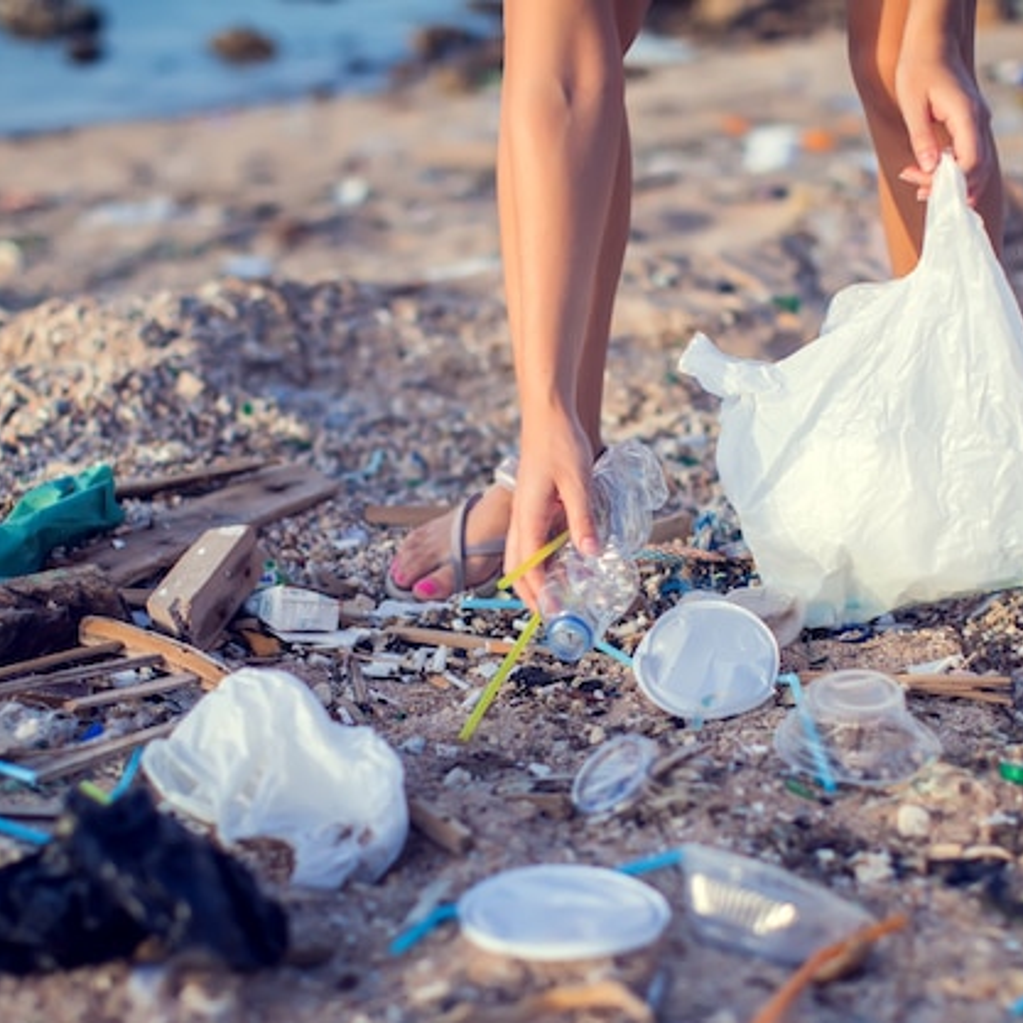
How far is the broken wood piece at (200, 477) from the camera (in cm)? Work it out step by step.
Opposite edges: (115, 494), (267, 463)
Physical span ≈ 38.4 cm
Span in the image = √((267 − 115)² + (494 − 463)²) = 155 px
Focal length ≈ 1390 px
Depth = focal length × physical span / span in the image = 1390 × 38.4 / 155 = 344.4 cm
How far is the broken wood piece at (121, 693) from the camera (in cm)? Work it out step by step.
Opposite edges: (62, 709), (196, 677)
Physical span ≈ 24.7 cm
Span in the image = √((196 − 62)² + (709 − 677)²) = 138 px
Depth = focal length × physical span / span in the image = 1390 × 24.7 / 138 = 248.8 cm
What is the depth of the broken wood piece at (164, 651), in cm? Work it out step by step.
Opposite edges: (80, 624), (226, 676)
Physical span ≈ 29.2 cm
Span in the image = √((226 − 80)² + (676 − 624)²) = 155 px
Depth = focal length × physical span / span in the image = 1390 × 29.2 / 155 = 261.9 cm
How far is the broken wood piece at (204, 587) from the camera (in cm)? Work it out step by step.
Opposite edges: (248, 525), (170, 635)
Physical span ≈ 26.9 cm
Span in the image = √((248 − 170)² + (635 − 525)²) = 135 px
Depth = focal length × physical span / span in the image = 1390 × 26.9 / 135 = 277.0 cm
